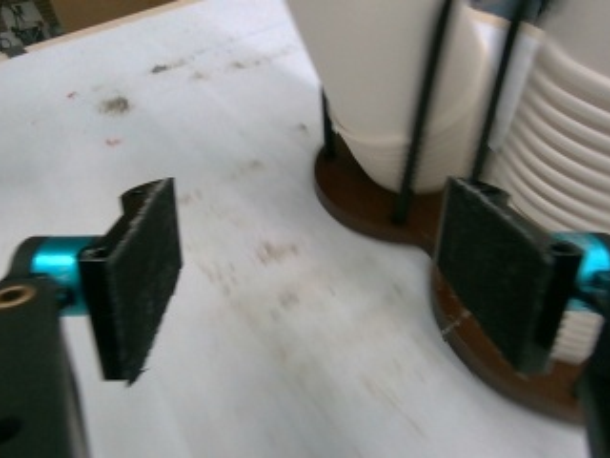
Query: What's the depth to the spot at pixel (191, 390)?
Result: 16.5 centimetres
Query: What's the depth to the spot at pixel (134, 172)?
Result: 26.6 centimetres
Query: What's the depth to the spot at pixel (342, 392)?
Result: 16.4 centimetres
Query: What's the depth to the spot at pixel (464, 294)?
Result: 10.1 centimetres
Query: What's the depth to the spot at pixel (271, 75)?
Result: 35.3 centimetres
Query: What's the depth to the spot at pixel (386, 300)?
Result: 19.4 centimetres
